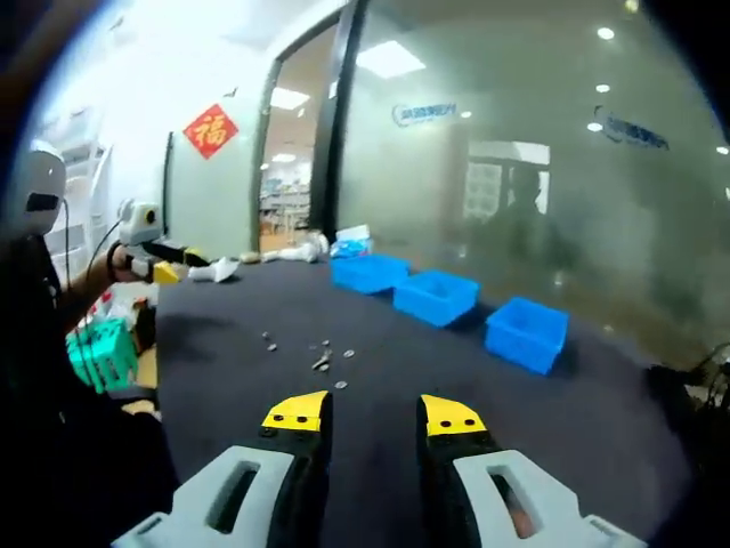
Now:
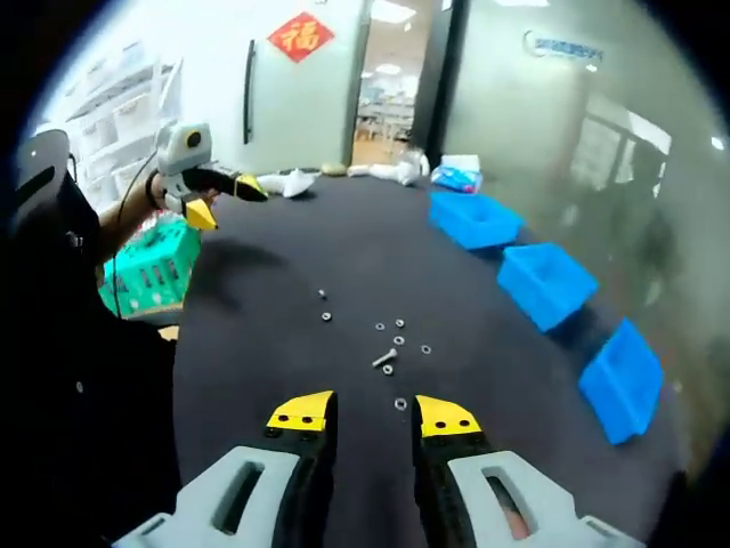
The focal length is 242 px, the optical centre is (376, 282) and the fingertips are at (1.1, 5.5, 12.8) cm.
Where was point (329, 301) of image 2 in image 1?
[271, 340]
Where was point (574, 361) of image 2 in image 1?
[476, 339]
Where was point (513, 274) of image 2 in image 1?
[406, 296]
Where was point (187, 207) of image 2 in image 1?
[155, 267]
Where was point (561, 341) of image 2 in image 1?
[462, 331]
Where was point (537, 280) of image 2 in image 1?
[428, 294]
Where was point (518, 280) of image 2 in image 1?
[411, 299]
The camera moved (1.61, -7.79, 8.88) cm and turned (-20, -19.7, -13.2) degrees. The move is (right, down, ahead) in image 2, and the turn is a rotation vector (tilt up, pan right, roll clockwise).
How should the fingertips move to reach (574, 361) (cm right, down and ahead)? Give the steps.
In image 1: (476, 339)
Lens distortion: too large to triangulate
Depth ≈ 22.3 cm
Right of the camera ≈ 25.7 cm
Down from the camera ≈ 10.3 cm
From the fingertips = (right, down, depth) - fingertips = (25.7, 10.3, 22.3) - (1.1, 5.5, 12.8) = (24.6, 4.8, 9.5) cm
Between the fingers? no
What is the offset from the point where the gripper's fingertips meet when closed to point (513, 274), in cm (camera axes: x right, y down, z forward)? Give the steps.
In image 1: (406, 296)
Lens distortion: large, but it mostly cancels out here
Without the rotation = (406, 296) rotated by (20, 19.7, 13.2) degrees = (507, 225)
Disparity in y = 225 - 274 = -49 px
Pixels from centre = 225 - 282 = -57 px
Depth = (focal length * move down - pixels from centre * move ahead) / disparity = (242 * (-7.79) - (-57) * 8.88) / (-49) = (-1885.18 - (-506.16)) / (-49) = -1379.02 / (-49) = 28.1 cm
Right of the camera ≈ 18.0 cm
Down from the camera ≈ -1.0 cm
From the fingertips = (right, down, depth) - fingertips = (18.0, -1.0, 28.1) - (1.1, 5.5, 12.8) = (16.9, -6.5, 15.3) cm
Between the fingers? no
